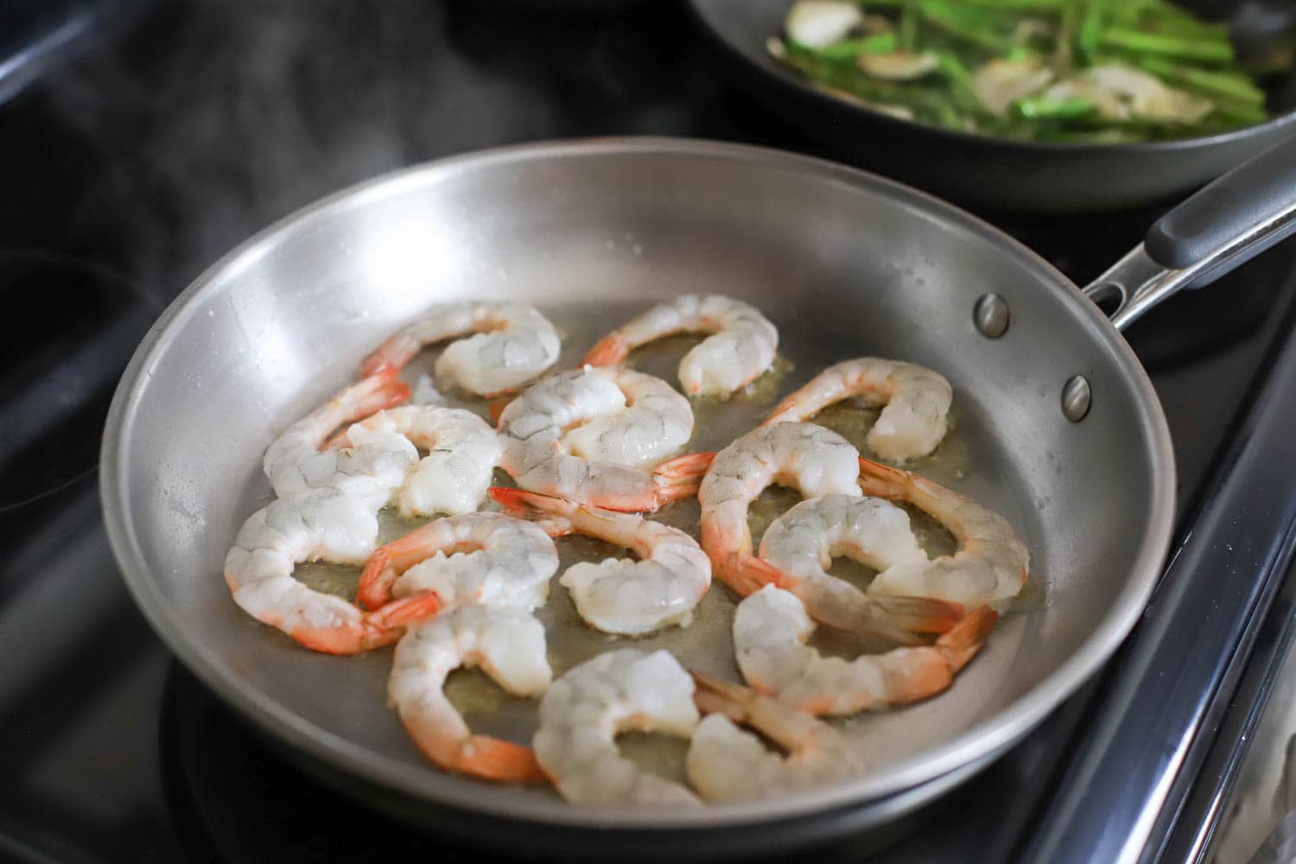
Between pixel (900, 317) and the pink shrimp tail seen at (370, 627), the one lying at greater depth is pixel (900, 317).
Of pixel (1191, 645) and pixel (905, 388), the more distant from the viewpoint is pixel (905, 388).
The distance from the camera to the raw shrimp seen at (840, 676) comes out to 494mm.
